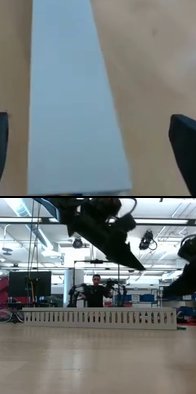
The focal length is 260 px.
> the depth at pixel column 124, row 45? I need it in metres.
0.259 m
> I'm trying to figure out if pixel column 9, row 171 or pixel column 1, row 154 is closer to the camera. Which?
pixel column 1, row 154
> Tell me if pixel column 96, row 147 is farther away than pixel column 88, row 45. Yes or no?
no
